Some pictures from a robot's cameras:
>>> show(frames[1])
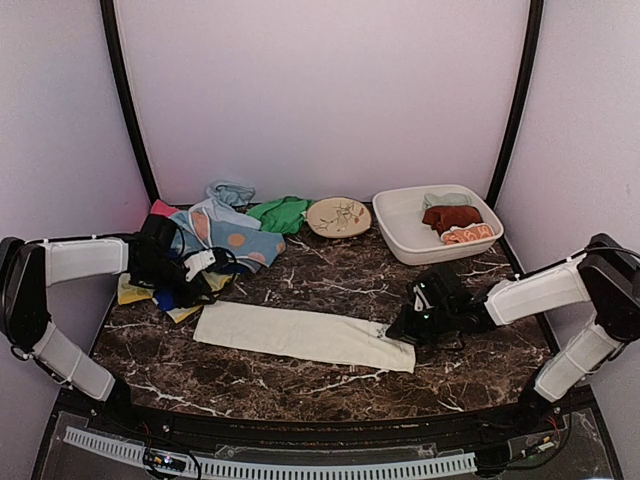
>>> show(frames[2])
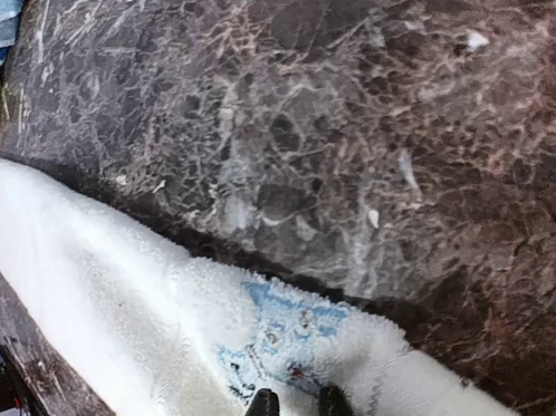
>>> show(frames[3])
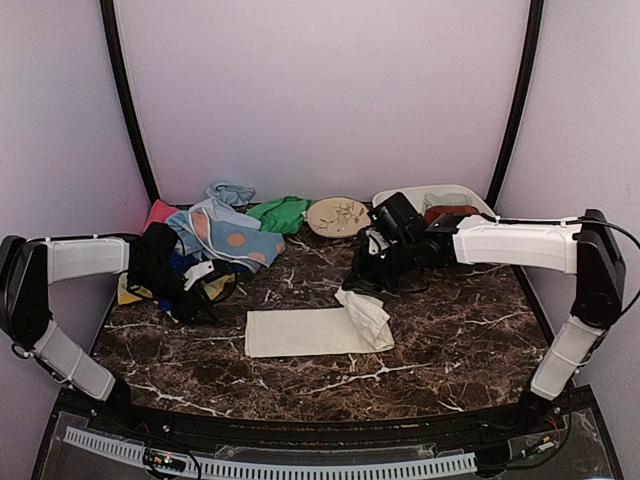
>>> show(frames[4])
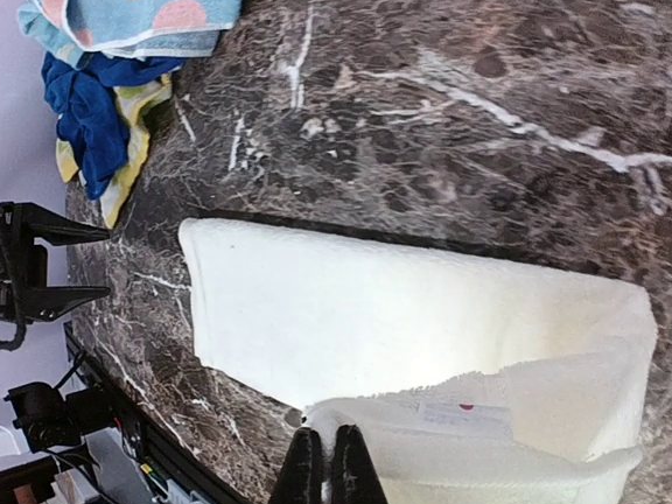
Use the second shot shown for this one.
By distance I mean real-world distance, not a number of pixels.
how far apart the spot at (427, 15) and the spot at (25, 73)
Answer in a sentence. The straight-line distance between the spot at (427, 15) and the spot at (25, 73) is 30.7 centimeters.
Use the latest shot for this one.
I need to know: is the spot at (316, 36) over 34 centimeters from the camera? No.
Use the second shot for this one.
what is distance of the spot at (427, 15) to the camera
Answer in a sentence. The z-distance from the camera to the spot at (427, 15) is 7.1 centimeters.
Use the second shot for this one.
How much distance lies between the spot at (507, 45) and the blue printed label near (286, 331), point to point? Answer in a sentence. The real-world distance between the spot at (507, 45) and the blue printed label near (286, 331) is approximately 8.4 centimeters.
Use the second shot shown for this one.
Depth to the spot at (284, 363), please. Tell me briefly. The spot at (284, 363) is at a depth of 9.4 centimeters.
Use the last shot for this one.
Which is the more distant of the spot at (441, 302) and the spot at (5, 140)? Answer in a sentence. Of the spot at (441, 302) and the spot at (5, 140), the one sitting further away is the spot at (5, 140).
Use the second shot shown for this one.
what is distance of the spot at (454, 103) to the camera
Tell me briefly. The depth at the spot at (454, 103) is 7.0 centimeters.
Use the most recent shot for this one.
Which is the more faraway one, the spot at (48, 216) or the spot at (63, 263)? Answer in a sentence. Of the spot at (48, 216) and the spot at (63, 263), the one with the larger depth is the spot at (63, 263).
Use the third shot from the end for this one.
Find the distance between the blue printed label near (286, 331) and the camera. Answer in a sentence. The depth of the blue printed label near (286, 331) is 9.4 centimeters.
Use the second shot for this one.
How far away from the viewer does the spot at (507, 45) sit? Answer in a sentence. The spot at (507, 45) has a depth from the camera of 6.1 centimeters.
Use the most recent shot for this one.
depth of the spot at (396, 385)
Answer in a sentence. From where the picture was taken, the spot at (396, 385) is about 21.5 centimeters away.
